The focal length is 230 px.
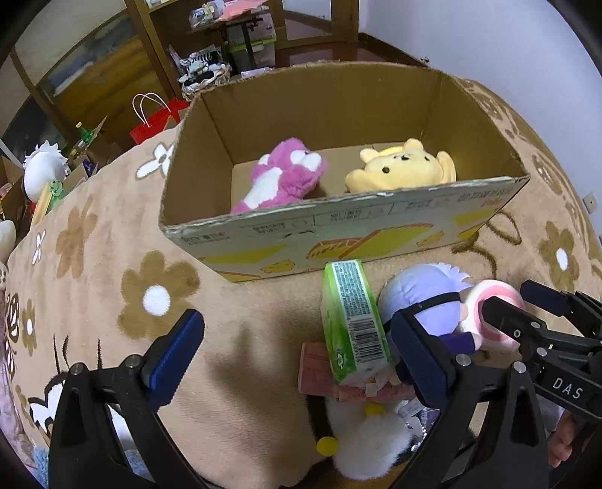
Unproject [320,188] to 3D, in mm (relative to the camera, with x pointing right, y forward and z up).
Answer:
(23, 232, 59)

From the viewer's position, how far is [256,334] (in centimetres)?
18.7

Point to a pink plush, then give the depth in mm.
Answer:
[282,181], 178 mm

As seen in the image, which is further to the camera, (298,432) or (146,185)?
(146,185)

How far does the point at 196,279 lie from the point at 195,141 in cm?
12.9

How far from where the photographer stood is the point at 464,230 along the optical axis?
163 mm

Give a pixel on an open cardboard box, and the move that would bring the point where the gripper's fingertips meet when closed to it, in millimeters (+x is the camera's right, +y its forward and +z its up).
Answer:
(339,230), offset (23, -1, 44)

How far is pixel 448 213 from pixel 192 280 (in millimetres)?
225

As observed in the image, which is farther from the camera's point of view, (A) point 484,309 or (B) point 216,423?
(B) point 216,423

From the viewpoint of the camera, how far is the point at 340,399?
14.6cm

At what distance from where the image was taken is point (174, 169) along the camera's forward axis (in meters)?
0.124

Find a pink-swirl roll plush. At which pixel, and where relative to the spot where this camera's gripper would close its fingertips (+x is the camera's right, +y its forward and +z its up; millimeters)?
(493,289), offset (147, -4, 2)

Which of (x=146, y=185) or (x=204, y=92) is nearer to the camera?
(x=204, y=92)

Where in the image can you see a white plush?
(365, 448)

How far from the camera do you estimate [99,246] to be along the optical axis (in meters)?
0.237

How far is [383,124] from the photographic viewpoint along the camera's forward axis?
221mm

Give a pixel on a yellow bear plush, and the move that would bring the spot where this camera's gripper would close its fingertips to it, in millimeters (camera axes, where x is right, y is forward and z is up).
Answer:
(399, 173), offset (85, 46, 96)

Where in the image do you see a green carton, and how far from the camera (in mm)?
(350, 320), 127 mm

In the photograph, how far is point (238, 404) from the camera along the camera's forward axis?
16.3cm

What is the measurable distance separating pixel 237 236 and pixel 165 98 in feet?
4.297

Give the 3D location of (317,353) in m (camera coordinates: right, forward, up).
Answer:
(0.015, 0.162, -0.081)

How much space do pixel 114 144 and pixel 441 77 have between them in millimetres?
1298

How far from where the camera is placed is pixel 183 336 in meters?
0.084
